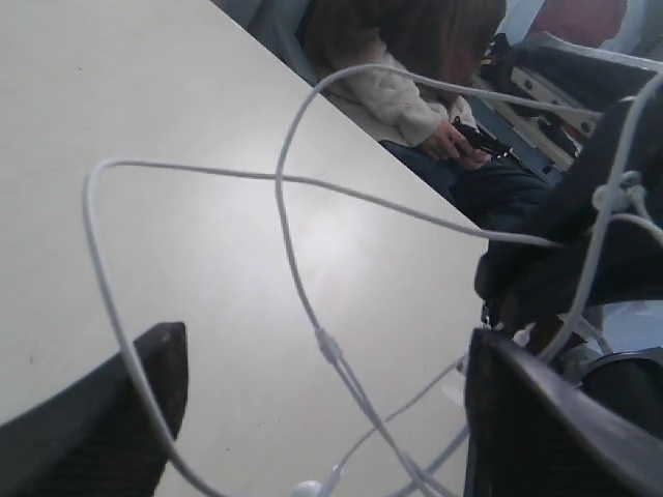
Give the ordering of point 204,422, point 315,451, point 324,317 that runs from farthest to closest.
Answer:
point 324,317 > point 315,451 > point 204,422

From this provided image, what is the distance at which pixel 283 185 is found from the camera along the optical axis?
23.89 inches

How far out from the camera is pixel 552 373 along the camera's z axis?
96mm

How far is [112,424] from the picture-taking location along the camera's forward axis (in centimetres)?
8.1

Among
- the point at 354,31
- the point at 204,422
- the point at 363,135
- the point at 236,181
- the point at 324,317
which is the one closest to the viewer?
the point at 204,422

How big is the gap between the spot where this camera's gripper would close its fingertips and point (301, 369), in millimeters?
339

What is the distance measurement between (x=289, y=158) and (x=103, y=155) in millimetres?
237

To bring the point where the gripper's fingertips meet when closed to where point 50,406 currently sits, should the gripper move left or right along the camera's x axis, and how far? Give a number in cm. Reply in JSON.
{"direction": "left", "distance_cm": 4.5}

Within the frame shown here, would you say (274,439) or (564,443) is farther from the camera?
(274,439)

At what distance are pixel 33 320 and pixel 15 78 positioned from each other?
0.260m

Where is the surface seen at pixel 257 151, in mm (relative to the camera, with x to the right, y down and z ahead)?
(-89, -90, 625)

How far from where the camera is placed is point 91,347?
0.355 metres

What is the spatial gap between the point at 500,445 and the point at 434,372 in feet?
1.511

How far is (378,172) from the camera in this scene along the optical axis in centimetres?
76.9

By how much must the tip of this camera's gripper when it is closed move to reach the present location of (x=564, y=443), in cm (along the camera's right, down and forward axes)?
(3.4, 0.1, -4.2)

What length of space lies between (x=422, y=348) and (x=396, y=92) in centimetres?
61.0

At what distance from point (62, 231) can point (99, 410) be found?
36.8 centimetres

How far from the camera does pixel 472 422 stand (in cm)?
11.6

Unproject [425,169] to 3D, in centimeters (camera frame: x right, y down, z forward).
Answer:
(19.6, -11.5, 104.9)

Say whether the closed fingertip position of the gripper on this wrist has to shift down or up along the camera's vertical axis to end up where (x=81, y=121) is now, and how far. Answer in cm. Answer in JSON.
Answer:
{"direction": "up", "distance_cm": 13.1}

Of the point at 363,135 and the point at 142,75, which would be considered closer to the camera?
the point at 142,75

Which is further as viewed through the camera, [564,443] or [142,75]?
[142,75]

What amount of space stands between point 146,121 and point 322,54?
57.3 centimetres

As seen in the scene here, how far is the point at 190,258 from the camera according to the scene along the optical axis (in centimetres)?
45.5

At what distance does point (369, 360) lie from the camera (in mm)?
497

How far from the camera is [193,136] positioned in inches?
22.59

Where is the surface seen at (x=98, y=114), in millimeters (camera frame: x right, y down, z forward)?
(-230, -110, 512)
